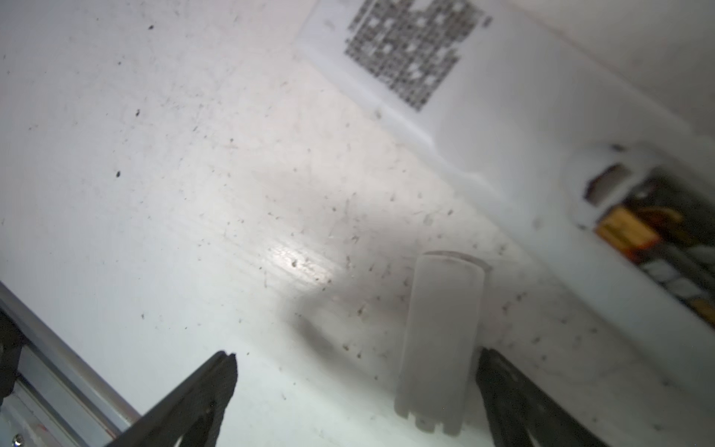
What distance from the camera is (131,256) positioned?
0.147 meters

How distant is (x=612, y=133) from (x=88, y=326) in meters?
0.275

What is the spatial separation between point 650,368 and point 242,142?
176mm

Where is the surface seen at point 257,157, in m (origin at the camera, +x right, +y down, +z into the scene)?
(-0.047, -0.028, 0.119)

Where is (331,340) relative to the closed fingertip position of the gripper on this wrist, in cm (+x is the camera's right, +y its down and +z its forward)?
(-1.0, 0.1, 2.0)

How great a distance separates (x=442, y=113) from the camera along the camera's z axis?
0.079 meters

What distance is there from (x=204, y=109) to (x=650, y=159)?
169 mm

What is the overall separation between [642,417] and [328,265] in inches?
4.72

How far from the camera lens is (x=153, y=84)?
0.444ft

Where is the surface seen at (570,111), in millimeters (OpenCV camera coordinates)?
(59, -28, 69)

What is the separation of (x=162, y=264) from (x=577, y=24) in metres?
0.209

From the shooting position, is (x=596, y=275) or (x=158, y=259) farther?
(x=158, y=259)

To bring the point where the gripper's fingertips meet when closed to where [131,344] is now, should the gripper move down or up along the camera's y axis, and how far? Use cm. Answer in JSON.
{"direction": "down", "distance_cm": 2.0}

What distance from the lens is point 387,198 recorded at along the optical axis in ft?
0.339

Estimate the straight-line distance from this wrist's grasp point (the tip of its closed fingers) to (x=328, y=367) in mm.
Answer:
28

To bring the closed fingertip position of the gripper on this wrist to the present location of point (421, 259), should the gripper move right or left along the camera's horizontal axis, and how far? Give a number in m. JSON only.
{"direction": "right", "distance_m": 0.027}

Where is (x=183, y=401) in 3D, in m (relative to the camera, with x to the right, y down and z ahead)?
(-0.047, 0.046, 0.068)

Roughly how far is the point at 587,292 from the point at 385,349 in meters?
0.072

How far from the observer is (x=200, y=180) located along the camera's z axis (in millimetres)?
130

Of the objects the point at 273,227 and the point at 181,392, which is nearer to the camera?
the point at 181,392

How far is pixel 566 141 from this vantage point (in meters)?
0.070

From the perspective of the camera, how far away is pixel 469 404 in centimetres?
9.9

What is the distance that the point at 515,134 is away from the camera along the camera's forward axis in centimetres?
7.3

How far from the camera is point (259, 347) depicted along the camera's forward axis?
4.94 inches

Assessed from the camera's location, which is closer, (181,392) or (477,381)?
(181,392)

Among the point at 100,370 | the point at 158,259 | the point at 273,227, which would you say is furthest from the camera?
the point at 100,370

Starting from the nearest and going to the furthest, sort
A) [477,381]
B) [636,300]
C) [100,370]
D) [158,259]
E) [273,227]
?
[636,300] < [477,381] < [273,227] < [158,259] < [100,370]
